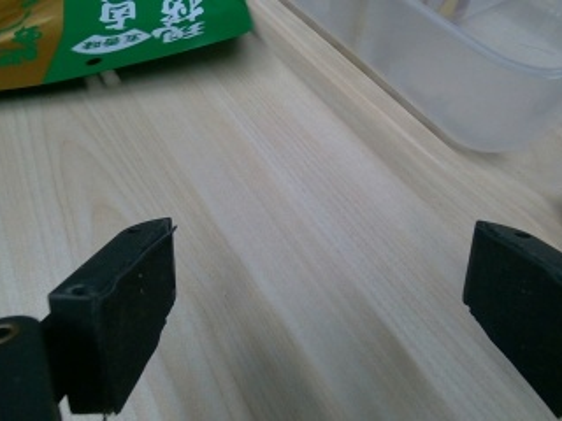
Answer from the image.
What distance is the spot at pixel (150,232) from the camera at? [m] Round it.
0.08 metres
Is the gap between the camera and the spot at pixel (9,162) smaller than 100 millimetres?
no
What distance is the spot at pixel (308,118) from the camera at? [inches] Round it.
7 inches
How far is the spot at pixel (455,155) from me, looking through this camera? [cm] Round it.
17 centimetres
